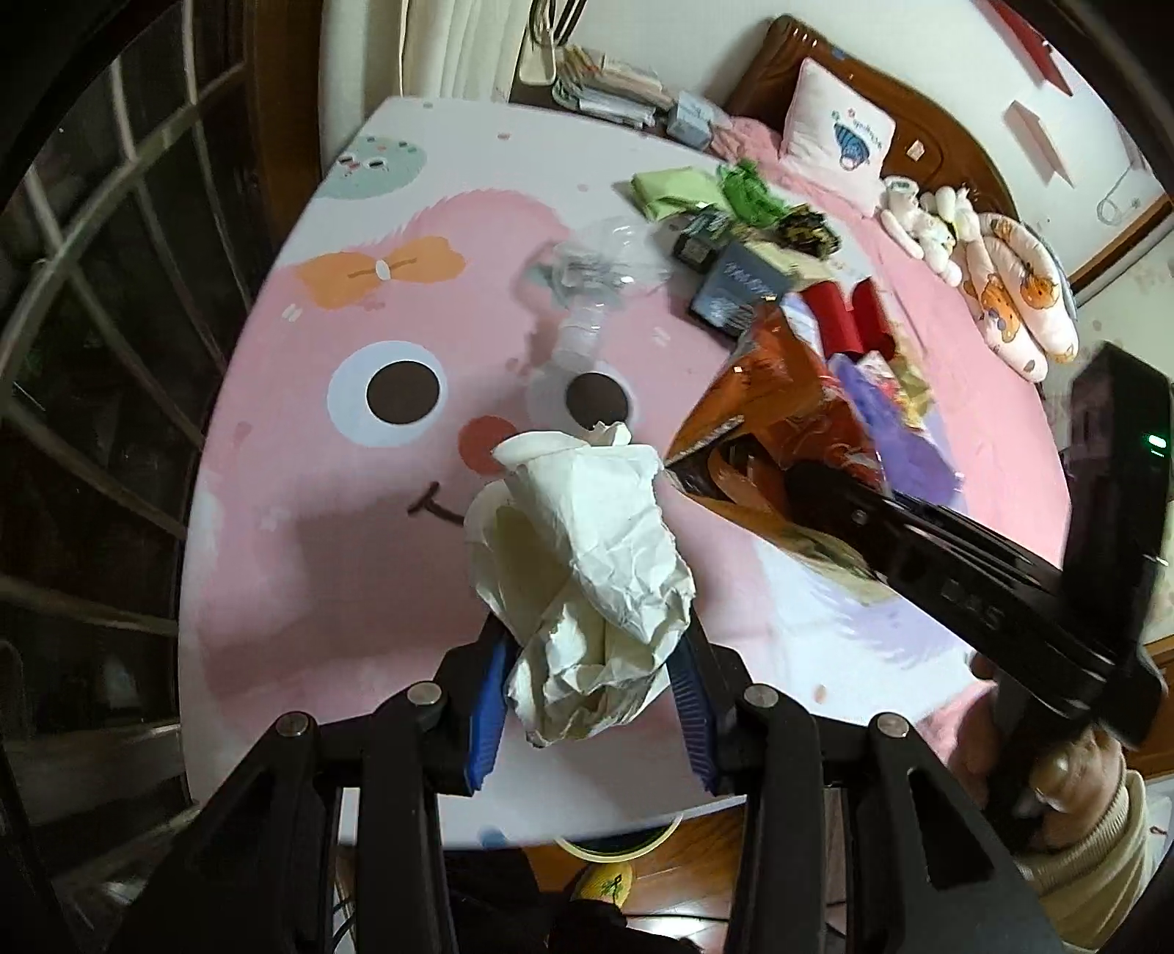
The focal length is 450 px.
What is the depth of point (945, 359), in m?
0.78
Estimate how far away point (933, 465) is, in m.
0.25
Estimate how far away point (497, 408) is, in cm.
24.3
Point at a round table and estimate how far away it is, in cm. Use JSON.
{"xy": [308, 587], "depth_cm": 18.4}
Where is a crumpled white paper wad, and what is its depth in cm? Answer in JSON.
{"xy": [579, 565], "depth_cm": 8.8}
